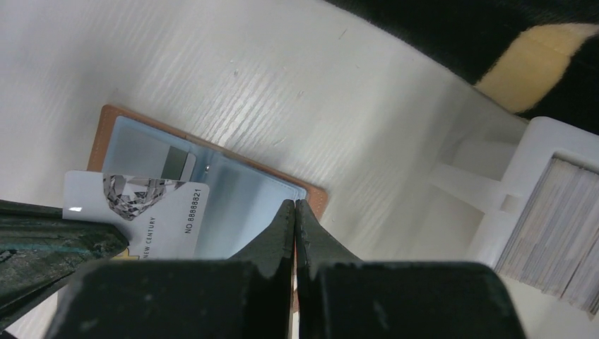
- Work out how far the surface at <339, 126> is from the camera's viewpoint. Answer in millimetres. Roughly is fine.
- 194mm
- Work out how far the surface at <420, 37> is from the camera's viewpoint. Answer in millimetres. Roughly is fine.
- 171mm
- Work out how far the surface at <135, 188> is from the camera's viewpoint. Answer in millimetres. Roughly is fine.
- 127mm
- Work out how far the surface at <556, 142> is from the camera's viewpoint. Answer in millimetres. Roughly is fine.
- 112mm
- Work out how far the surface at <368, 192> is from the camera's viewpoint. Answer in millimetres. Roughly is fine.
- 199mm
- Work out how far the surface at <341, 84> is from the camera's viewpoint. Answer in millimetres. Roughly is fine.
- 190mm
